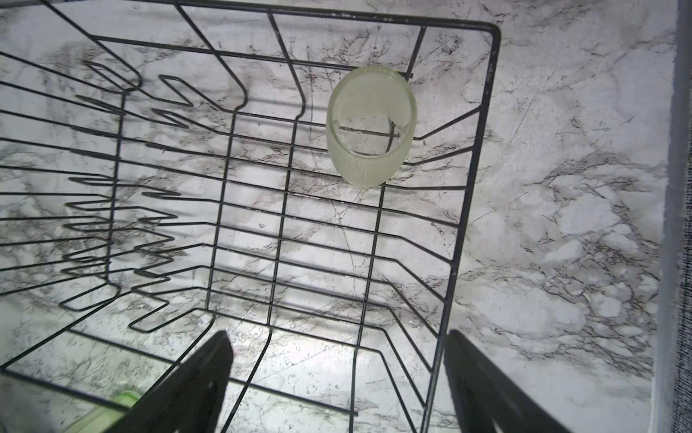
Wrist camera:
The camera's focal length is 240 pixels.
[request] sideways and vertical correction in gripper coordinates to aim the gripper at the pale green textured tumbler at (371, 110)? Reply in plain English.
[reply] Move 1.0 inches to the right and 2.8 inches up.
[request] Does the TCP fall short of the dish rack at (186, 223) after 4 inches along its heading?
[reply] Yep.
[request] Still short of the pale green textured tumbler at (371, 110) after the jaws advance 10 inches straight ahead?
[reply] Nope.
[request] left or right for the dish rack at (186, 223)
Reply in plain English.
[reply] Going by the photo, left.
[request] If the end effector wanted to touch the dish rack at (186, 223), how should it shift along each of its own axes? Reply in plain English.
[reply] Measured from the fingertips in the end effector's frame, the dish rack at (186, 223) lies 7.7 inches to the left, 2.9 inches down and 8.6 inches forward.
